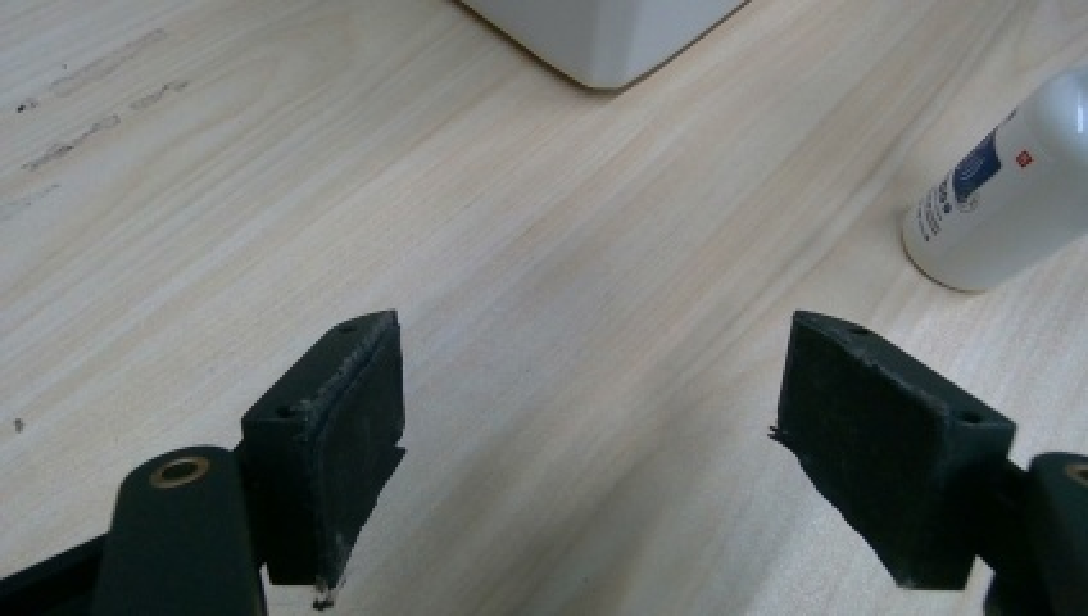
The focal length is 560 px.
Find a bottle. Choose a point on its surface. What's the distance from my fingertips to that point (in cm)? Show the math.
Where the fingertips would meet: at (591, 345), depth ≈ 11.4 cm
Bottle: at (991, 180), depth ≈ 12.7 cm
Ahead = object depth − fingertip depth = 12.7 − 11.4 = 1.3 cm
Right of the fingertips ≈ 9.4 cm
Down from the fingertips ≈ -3.7 cm
Straight-line distance = √(ahead² + right² + down²) = √(1.3² + 9.4² + (-3.7)²) = 10.2 cm
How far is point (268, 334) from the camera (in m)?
0.143
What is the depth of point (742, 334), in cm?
14.6
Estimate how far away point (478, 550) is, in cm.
12.3
